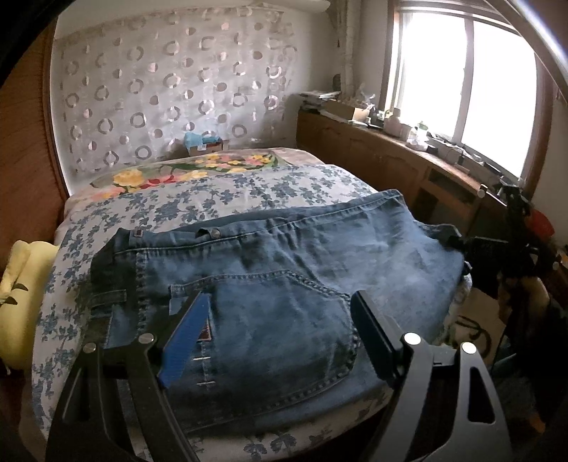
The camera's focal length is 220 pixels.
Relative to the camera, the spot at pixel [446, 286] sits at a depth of 0.224 metres.
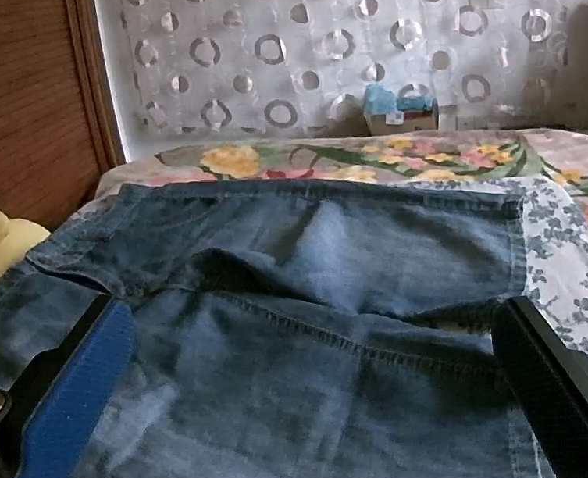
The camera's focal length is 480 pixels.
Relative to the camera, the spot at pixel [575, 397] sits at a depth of 0.079 metres.
